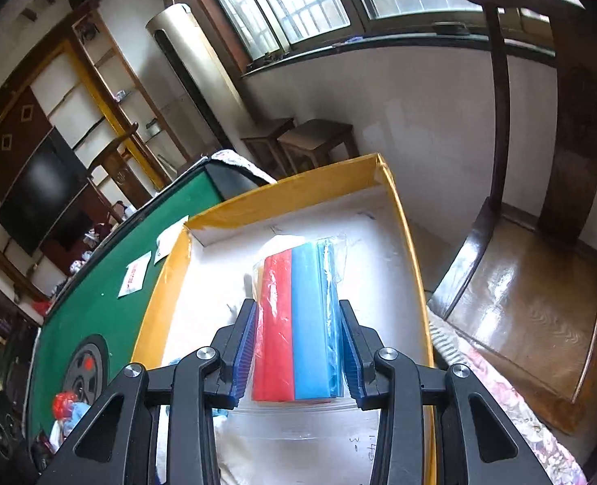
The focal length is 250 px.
Input: Need depth of point (248, 136) from the camera. No need to be exact. Tell me briefly.
Output: Maybe 1674 mm.
Input: Which one's nearer, the bagged red-and-blue sponges at (298, 319) or point (281, 108)? Tell me briefly.
Output: The bagged red-and-blue sponges at (298, 319) is the nearer one.
Input: Which has the larger distance to the camera, point (471, 117) or point (291, 218)? Tell me briefly.
Output: Point (471, 117) is further.
